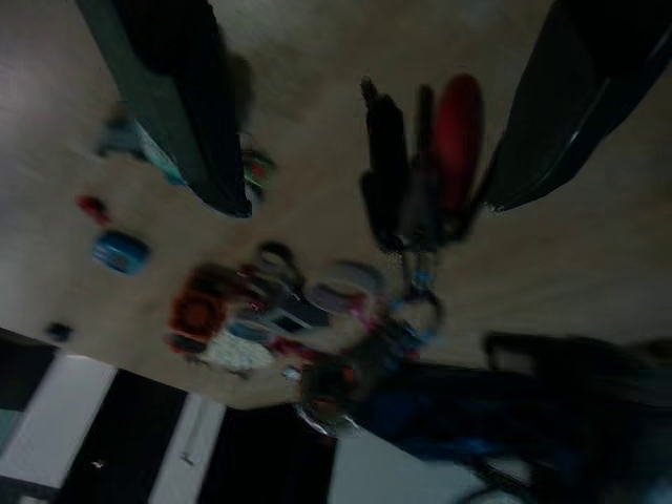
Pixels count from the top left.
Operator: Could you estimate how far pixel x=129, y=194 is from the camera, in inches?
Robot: The camera is 16.9 in from pixel x=129, y=194.
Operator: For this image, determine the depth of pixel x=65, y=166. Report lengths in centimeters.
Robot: About 40.4 cm.
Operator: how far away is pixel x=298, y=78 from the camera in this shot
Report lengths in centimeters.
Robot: That's 28.8 cm.
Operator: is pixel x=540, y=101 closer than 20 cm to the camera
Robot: Yes.
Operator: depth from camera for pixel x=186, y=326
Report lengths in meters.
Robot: Close to 0.511 m.
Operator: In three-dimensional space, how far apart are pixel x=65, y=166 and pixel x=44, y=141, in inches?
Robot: About 1.3 in apart.
